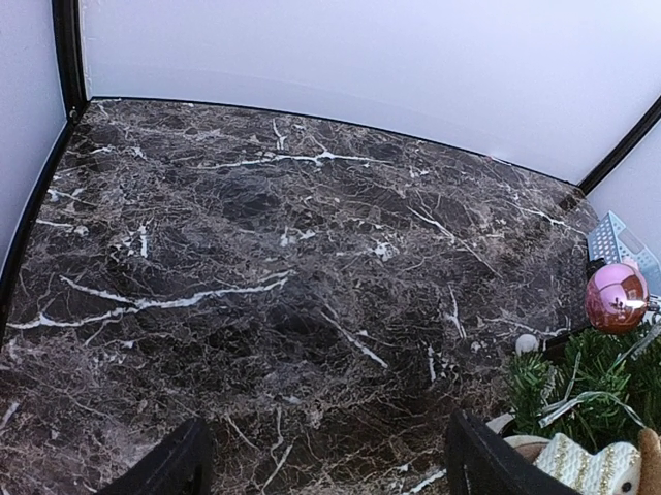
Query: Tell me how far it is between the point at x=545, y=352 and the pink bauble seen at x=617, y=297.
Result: Estimated: 22.9 cm.
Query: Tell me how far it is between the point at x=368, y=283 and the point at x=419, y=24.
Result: Estimated: 38.5 cm.
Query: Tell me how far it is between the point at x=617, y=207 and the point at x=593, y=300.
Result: Estimated: 84.3 cm.
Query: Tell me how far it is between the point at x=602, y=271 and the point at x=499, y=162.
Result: Estimated: 54.7 cm.
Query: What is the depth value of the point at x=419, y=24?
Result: I'd estimate 43.7 cm.
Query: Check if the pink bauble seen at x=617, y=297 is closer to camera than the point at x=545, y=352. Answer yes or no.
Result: yes
